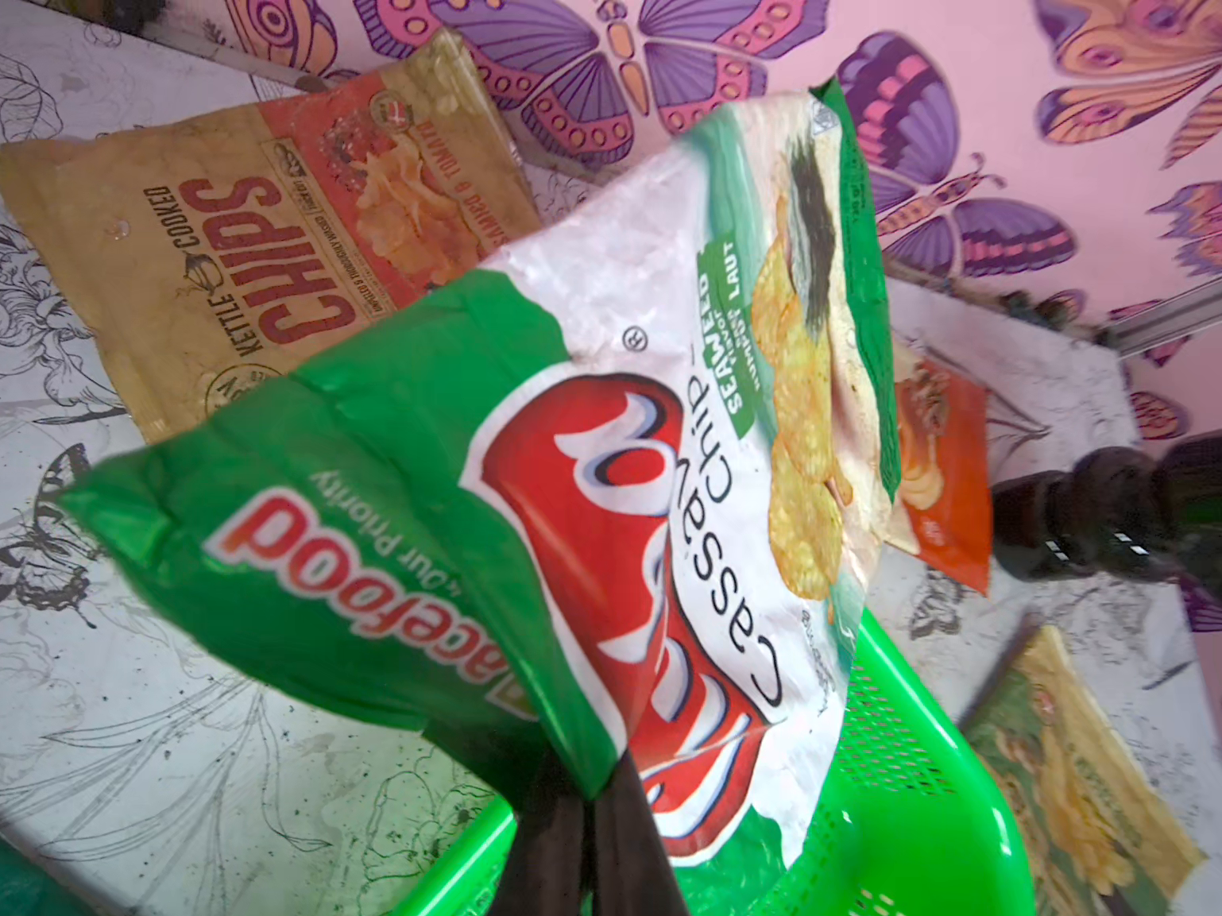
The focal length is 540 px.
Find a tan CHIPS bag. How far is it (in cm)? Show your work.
Location: (241, 233)
Edges: (69, 302), (476, 73)
Size in pixels = sqrt((476 - 69)**2 + (302 - 73)**2) = 467 px
Physical size ~ 28.0 cm
Depth = focal length * physical size / size in pixels = 540 * 28.0 / 467 = 32.4 cm
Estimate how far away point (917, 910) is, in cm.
32.0
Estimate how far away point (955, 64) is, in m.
0.371
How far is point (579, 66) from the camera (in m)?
0.372
